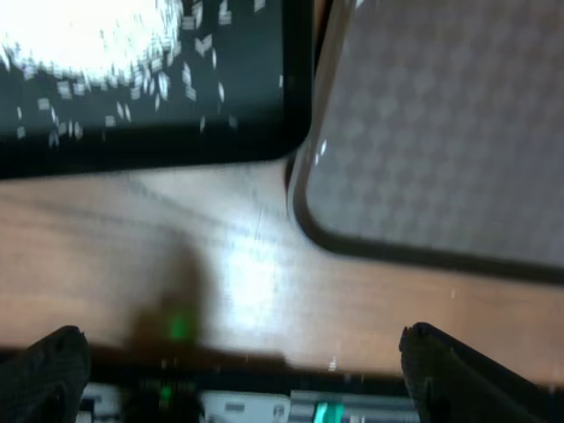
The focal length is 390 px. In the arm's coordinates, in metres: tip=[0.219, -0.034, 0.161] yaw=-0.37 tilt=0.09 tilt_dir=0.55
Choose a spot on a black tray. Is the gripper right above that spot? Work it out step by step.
Black tray: at (256, 129)
Going straight down, the gripper lands at: (226, 159)
Error right in the picture ≈ 0.019 m
Error up in the picture ≈ 0.021 m
Picture right, in the arm's axes = (cos(yaw), sin(yaw)) = (cos(-0.37), sin(-0.37)) = (0.932, -0.362)
Picture up, in the arm's axes = (-sin(yaw), cos(yaw)) = (0.362, 0.932)
Move = error right · picture right + error up · picture up = 0.019 · (0.932, -0.362) + 0.021 · (0.362, 0.932) = (0.025, 0.013) m
New position = tip + move = (0.219, -0.034) + (0.025, 0.013) = (0.244, -0.021) m
Distance to move = √(0.025² + 0.013²) = 0.028 m
Lined up (within 0.02 m)? 0.028 ≥ 0.02, so no
